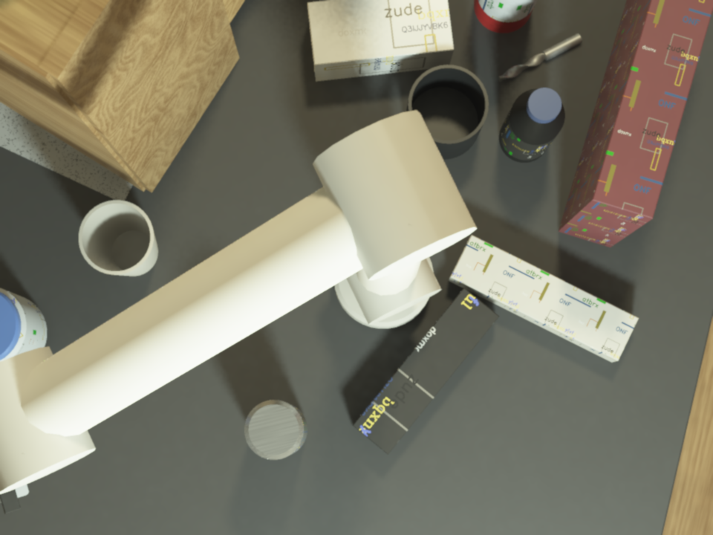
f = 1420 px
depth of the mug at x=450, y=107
~1.43 m
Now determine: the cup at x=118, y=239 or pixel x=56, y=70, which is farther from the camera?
The cup at x=118, y=239
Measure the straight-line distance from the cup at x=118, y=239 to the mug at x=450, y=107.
~0.36 m
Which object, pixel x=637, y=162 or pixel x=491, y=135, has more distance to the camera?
Pixel x=491, y=135
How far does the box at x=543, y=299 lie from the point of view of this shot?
~1.38 m
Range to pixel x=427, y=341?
~1.37 m
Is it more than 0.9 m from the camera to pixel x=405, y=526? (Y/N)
Y
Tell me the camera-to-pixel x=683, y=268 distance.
~1.42 m
